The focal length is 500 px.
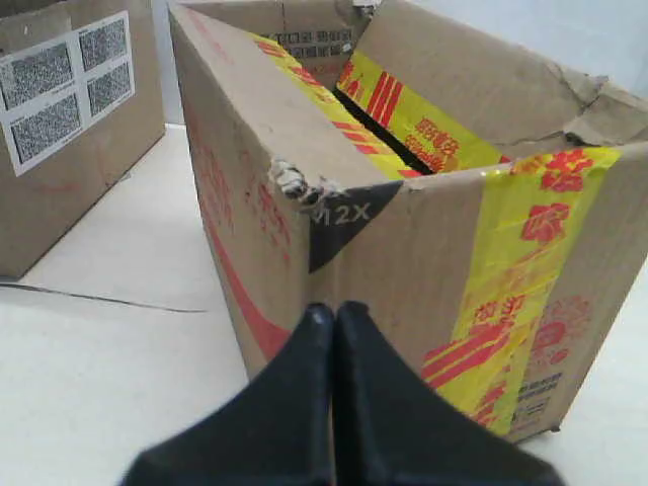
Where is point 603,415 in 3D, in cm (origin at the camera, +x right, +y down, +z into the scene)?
(19.0, 13.0, 34.0)

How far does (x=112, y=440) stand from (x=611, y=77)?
0.65m

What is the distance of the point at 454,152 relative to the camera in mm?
323

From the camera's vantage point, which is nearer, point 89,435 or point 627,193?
point 627,193

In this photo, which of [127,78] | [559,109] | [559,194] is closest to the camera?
[559,194]

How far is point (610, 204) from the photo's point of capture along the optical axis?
190mm

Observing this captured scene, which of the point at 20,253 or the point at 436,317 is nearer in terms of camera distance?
the point at 436,317

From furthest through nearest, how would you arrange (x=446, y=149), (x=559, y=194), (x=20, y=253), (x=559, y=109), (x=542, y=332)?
(x=20, y=253), (x=446, y=149), (x=559, y=109), (x=542, y=332), (x=559, y=194)

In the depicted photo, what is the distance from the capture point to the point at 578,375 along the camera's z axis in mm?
280

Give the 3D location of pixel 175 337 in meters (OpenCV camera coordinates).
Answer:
(-0.108, 0.084, 0.368)

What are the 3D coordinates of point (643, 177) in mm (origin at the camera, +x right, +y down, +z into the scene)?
(121, -17, 191)

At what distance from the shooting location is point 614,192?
18.7 centimetres

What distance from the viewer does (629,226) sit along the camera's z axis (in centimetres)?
20.6

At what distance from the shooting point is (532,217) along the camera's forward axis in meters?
0.17

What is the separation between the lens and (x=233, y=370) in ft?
1.14

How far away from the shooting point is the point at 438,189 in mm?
146

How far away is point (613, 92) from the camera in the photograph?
0.24 meters

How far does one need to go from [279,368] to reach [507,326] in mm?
153

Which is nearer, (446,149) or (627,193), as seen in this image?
(627,193)

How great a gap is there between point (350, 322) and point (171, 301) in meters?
0.32

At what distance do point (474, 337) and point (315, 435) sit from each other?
154 millimetres

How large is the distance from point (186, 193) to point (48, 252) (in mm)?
149

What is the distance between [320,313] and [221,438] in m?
0.05
